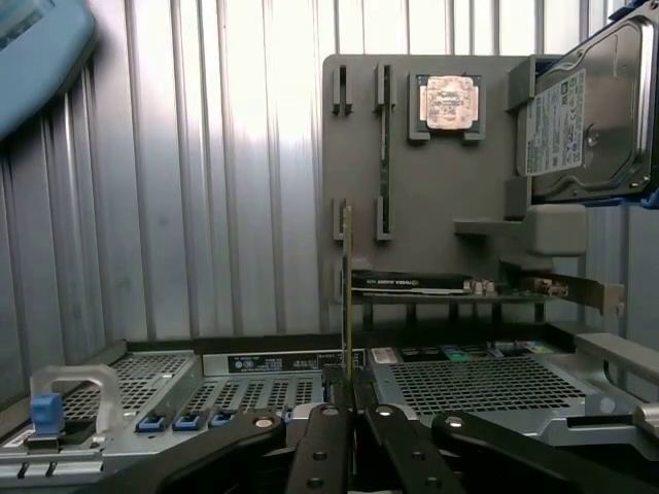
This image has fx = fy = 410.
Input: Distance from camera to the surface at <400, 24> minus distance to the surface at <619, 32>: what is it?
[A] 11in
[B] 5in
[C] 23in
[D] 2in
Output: B
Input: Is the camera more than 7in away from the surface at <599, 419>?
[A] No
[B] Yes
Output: B
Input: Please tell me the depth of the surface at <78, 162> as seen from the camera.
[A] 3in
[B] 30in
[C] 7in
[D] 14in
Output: D
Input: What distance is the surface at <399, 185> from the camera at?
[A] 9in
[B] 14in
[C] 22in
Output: B
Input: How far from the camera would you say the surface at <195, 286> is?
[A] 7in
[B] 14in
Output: B
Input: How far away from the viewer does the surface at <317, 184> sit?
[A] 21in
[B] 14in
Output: B
